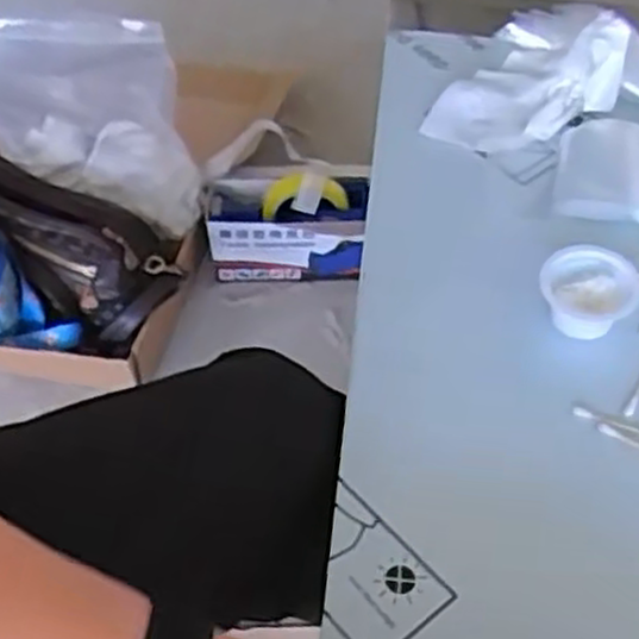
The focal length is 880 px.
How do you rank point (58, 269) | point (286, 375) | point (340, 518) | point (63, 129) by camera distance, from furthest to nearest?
point (63, 129)
point (58, 269)
point (286, 375)
point (340, 518)

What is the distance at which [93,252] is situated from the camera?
962 mm

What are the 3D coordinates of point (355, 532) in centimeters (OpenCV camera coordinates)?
(1.7, 10.0, 41.0)

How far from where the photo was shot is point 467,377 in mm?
471

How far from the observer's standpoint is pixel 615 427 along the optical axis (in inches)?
17.25

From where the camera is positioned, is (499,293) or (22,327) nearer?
(499,293)

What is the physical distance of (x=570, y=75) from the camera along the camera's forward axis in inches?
22.83

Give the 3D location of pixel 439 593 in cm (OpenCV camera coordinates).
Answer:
(5.4, 12.4, 38.8)

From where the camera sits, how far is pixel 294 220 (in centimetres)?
105.4

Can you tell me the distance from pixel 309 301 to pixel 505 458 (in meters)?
0.672

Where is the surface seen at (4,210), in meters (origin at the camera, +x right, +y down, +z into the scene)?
(-0.323, -0.111, 0.987)

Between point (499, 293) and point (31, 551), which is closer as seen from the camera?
point (31, 551)

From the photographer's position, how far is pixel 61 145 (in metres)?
1.072

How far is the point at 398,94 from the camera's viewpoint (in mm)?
614

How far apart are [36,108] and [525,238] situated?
65.1 cm

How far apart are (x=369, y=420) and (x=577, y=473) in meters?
0.111

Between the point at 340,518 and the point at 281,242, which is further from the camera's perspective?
the point at 281,242

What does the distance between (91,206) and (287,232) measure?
21.9 centimetres

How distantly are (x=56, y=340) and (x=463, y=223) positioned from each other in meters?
0.595

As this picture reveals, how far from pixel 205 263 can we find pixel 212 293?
3.7cm

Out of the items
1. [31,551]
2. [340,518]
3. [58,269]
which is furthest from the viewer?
[58,269]

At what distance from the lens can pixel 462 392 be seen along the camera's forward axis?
466 mm

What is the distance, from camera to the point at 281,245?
108.2 centimetres
